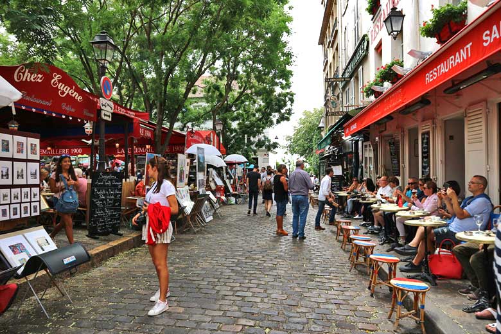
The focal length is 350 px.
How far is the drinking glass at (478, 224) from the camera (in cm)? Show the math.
Opposite edges: (477, 214), (481, 231)
Physical span ≈ 21.4 cm
Apparent span = √((481 - 477)² + (231 - 214)²) = 17 px
Depth = focal length · physical span / apparent span = 350 · 21.4 / 17 = 440.6 cm
